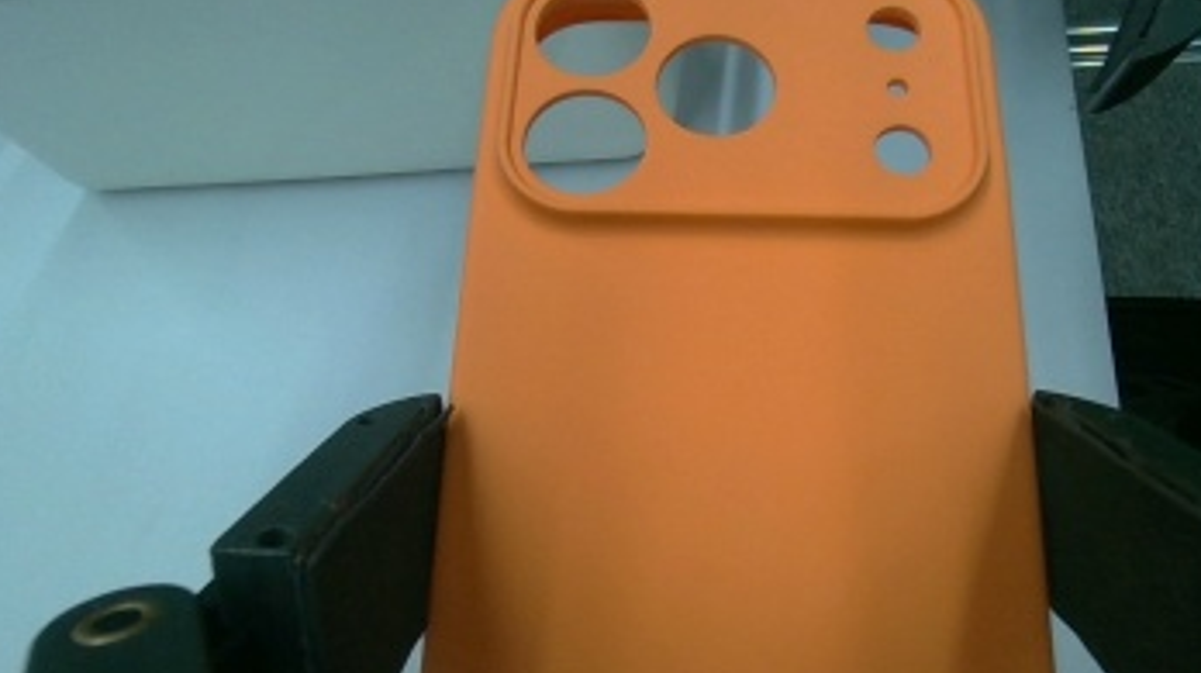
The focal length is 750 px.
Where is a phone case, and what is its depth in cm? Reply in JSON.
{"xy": [740, 619], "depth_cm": 8.0}
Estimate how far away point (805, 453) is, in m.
0.085
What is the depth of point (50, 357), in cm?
28.2
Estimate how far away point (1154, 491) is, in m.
0.066
